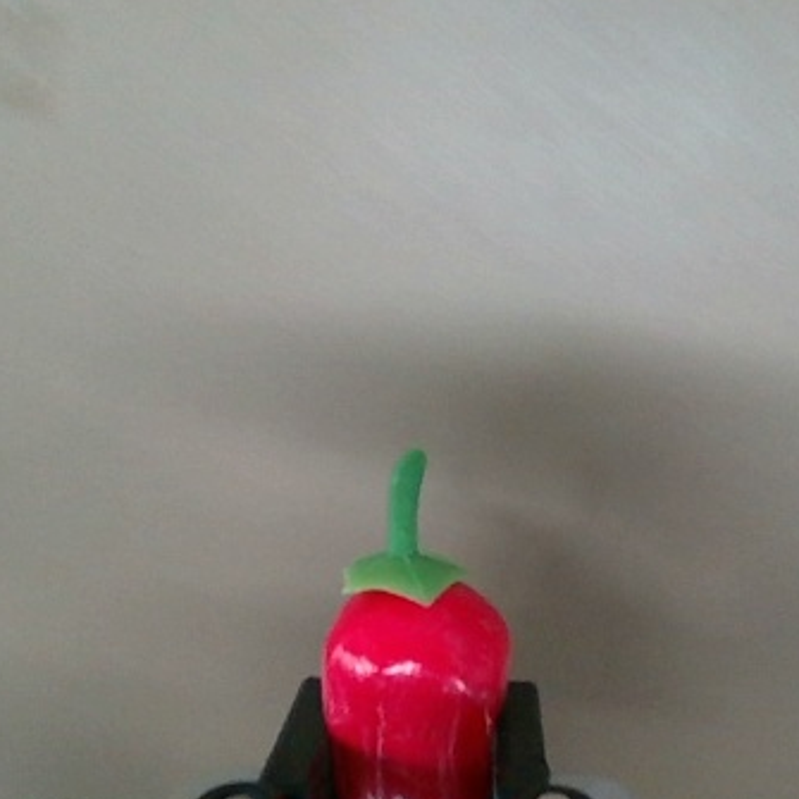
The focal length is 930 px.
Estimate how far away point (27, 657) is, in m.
0.27
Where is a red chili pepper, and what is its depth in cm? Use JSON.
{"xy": [416, 649], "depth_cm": 14.2}
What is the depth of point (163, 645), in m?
0.27
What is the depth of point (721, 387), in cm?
23.7
